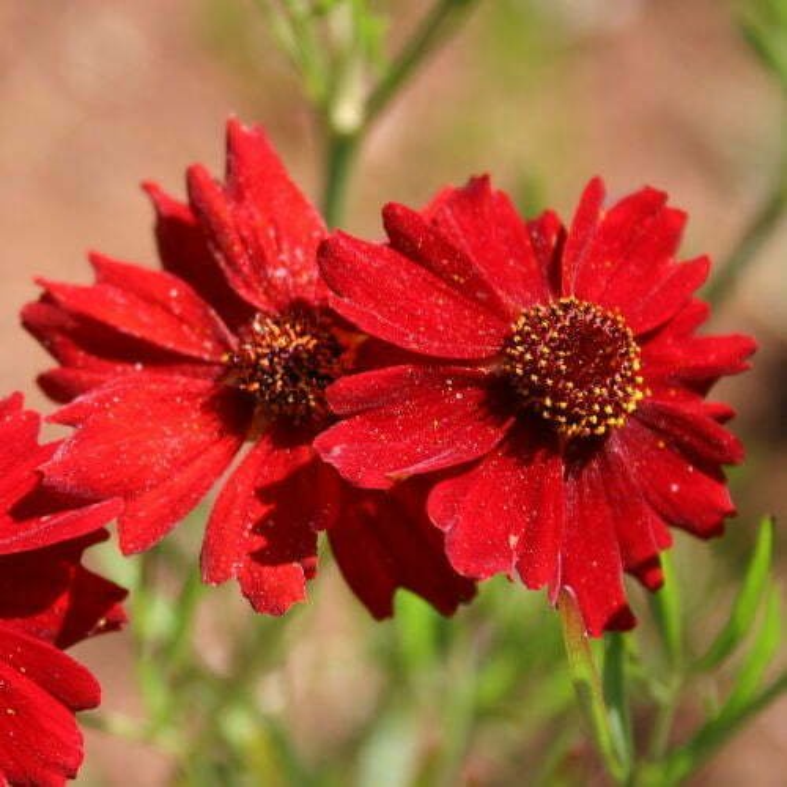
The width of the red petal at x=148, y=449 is 10 millimetres.
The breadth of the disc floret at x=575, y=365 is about 10 millimetres.
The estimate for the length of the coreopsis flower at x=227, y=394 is 35 millimetres.
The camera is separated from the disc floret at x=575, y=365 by 137 millimetres.
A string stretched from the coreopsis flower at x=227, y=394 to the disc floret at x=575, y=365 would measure 25 millimetres.
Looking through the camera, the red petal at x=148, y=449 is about 136 millimetres away.
